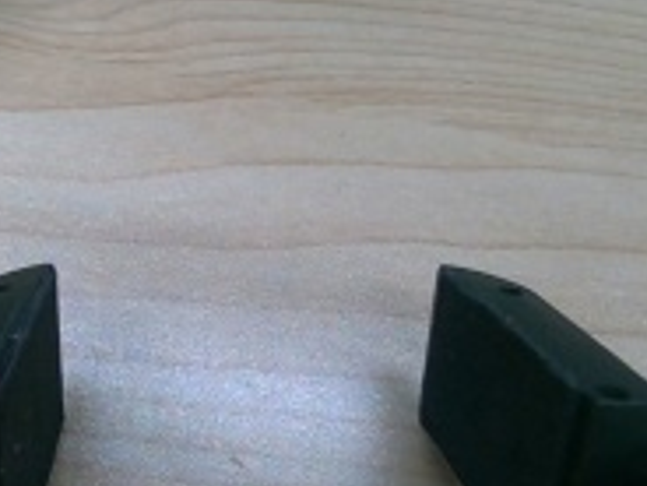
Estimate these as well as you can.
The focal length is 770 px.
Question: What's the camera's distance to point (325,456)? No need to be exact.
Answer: About 106 mm

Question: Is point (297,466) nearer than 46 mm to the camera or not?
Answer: No

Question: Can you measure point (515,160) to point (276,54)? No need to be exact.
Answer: About 47 mm

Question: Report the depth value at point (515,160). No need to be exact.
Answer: About 141 mm

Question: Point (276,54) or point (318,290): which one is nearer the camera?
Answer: Point (318,290)

